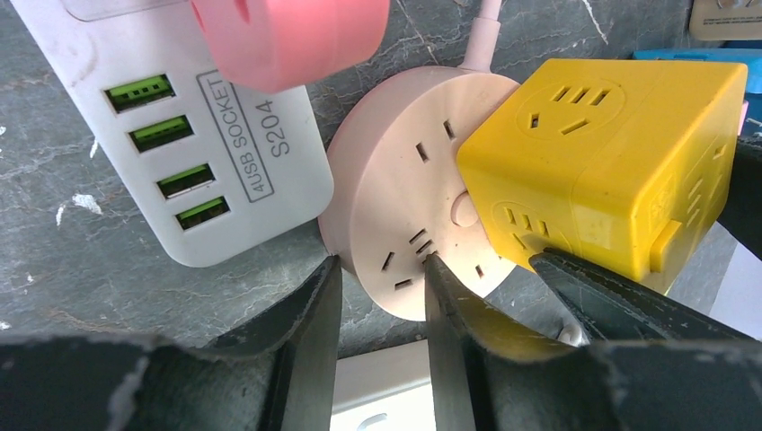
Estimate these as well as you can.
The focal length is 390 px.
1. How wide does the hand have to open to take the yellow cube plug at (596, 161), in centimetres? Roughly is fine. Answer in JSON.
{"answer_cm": 8}
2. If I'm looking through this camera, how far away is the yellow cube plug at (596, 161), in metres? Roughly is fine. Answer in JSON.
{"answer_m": 0.10}
